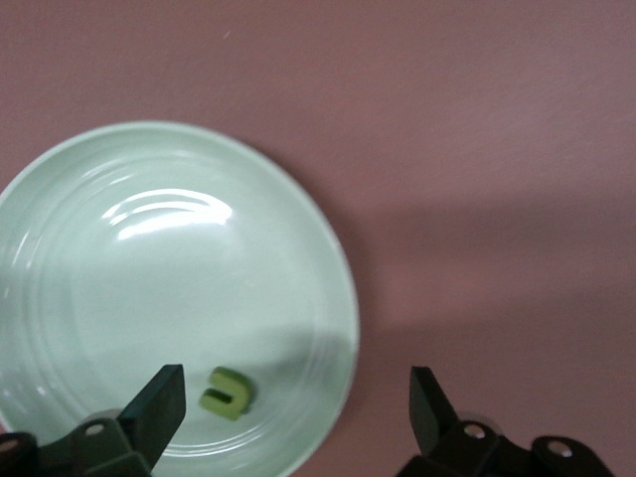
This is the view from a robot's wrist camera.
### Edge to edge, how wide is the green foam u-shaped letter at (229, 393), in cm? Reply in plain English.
Width-wise, the green foam u-shaped letter at (229, 393) comes in at 2.5 cm.

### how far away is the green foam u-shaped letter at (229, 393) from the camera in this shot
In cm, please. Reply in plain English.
Relative to the camera, the green foam u-shaped letter at (229, 393) sits at a depth of 20.8 cm.

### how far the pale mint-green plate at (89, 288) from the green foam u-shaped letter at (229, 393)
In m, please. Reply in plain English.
Between the pale mint-green plate at (89, 288) and the green foam u-shaped letter at (229, 393), the distance is 0.097 m.

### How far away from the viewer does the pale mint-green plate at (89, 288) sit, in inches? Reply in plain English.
Relative to the camera, the pale mint-green plate at (89, 288) sits at a depth of 8.4 in.

